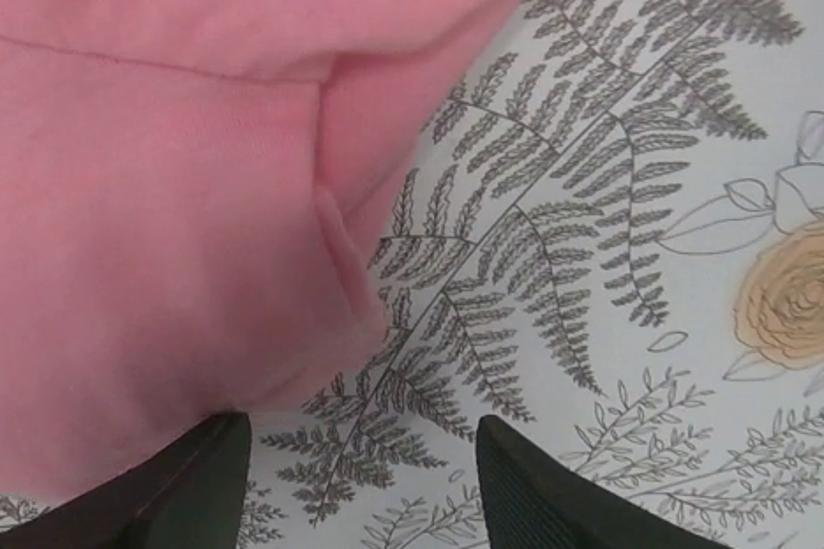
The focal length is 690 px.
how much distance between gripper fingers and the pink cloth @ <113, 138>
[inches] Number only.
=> 3.1
